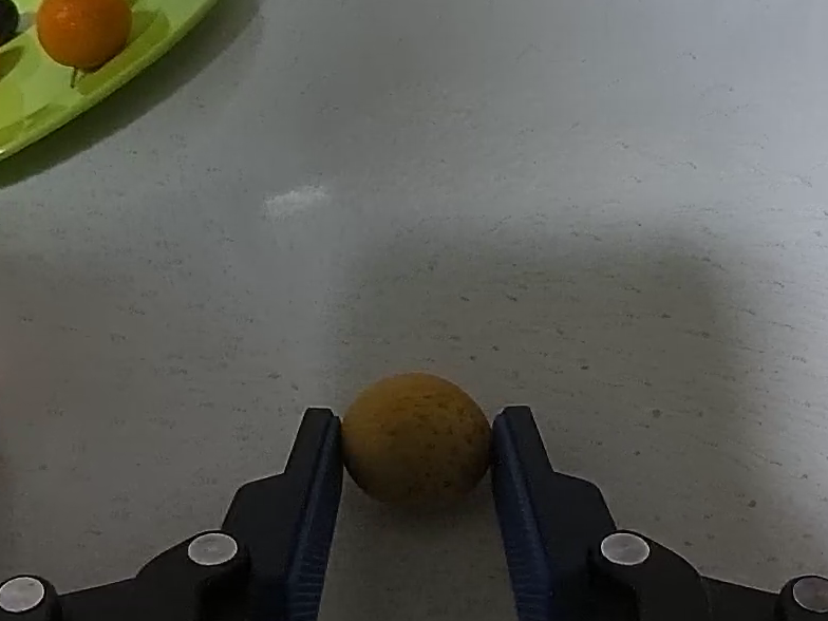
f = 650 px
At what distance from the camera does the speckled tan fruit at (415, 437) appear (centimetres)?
Approximately 10.5 centimeters
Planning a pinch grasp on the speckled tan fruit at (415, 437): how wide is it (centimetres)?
Approximately 2.5 centimeters
